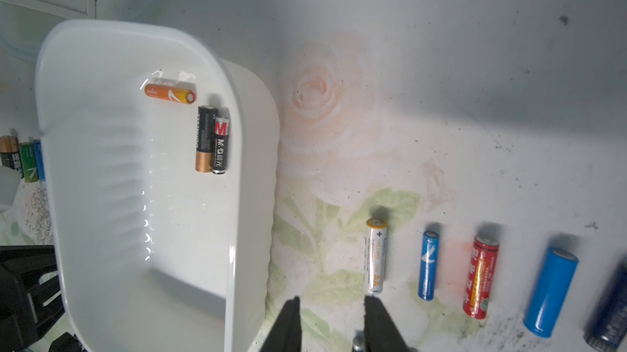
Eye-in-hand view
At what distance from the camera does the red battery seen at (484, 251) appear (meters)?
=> 0.156 m
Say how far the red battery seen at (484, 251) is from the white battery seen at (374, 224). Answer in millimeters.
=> 66 mm
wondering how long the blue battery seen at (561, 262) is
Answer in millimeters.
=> 51 mm
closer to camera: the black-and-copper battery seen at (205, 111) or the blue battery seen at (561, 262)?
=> the blue battery
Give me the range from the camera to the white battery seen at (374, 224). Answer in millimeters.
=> 176 mm
